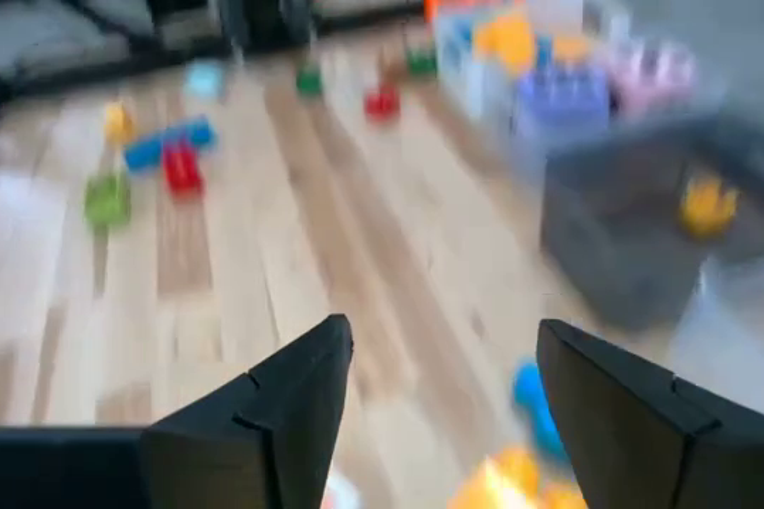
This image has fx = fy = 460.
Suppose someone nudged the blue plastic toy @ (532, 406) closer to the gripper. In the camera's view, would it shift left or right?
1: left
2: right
1

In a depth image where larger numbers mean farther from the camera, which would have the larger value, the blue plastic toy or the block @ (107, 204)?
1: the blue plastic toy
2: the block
2

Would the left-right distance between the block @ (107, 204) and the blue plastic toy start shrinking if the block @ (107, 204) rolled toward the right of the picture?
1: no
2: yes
2

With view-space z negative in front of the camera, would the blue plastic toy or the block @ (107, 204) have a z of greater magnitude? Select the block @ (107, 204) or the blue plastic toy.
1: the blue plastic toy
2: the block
2

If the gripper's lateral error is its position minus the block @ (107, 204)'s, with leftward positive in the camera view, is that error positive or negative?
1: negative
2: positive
1

